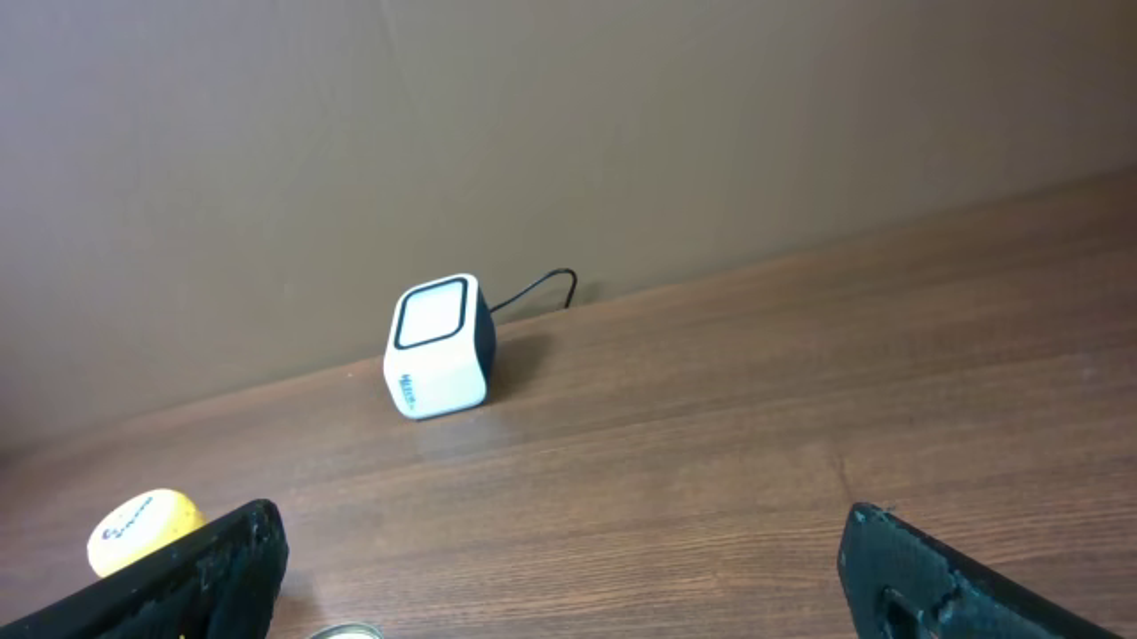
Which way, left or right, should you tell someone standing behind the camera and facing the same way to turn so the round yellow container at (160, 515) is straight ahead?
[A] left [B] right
A
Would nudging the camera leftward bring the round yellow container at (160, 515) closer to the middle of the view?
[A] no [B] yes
B
